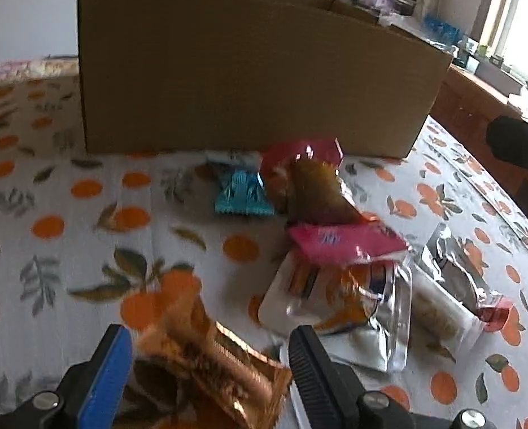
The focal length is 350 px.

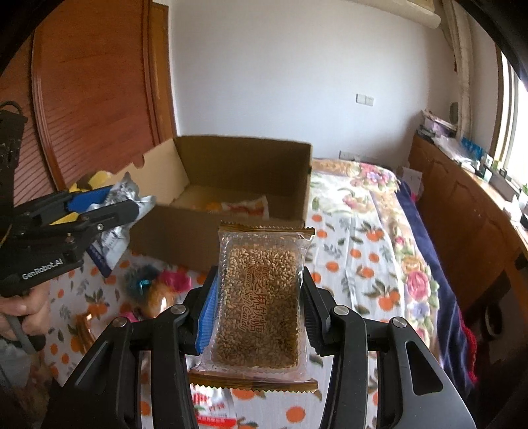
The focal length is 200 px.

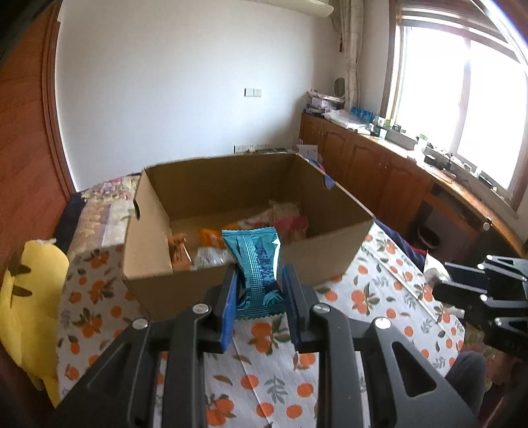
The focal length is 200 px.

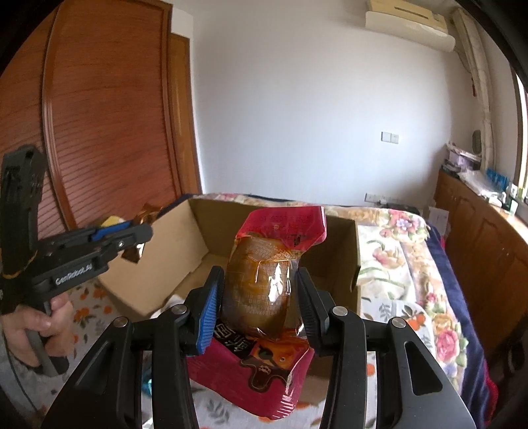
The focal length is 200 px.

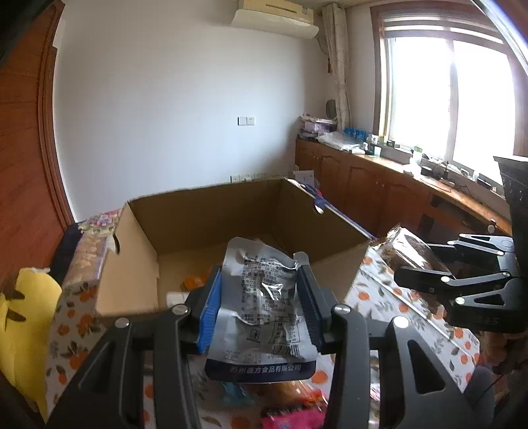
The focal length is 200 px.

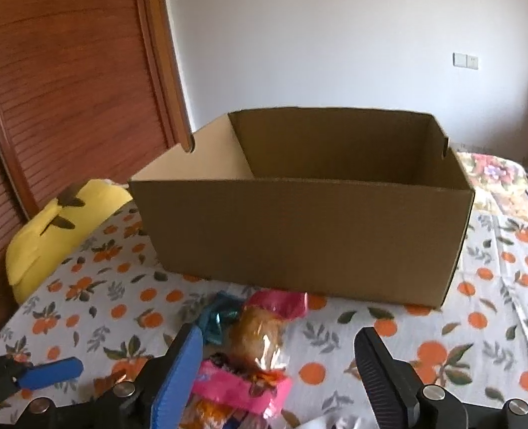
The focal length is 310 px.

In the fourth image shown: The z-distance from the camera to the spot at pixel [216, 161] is 210.7 cm.
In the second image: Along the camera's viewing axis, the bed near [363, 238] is 32.7 cm out.
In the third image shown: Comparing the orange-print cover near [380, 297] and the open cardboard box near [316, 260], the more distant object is the orange-print cover.
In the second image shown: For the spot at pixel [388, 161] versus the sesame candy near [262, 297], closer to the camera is the sesame candy near [262, 297].
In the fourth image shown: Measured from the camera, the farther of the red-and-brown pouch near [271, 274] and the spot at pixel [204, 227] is the spot at pixel [204, 227].
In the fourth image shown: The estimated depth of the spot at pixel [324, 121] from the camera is 156.9 cm.
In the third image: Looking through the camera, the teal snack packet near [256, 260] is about 12.0 cm away.
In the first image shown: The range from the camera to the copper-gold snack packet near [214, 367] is 12.2 cm.
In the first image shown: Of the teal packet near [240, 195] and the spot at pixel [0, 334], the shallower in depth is the spot at pixel [0, 334].
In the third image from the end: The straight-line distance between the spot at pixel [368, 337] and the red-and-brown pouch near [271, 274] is 5.5 cm.
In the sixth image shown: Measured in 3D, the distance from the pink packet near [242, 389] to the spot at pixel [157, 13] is 226.3 cm.
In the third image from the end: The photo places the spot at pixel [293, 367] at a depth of 7.3 cm.
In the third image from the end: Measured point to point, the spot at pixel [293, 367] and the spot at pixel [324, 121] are 183.7 cm apart.
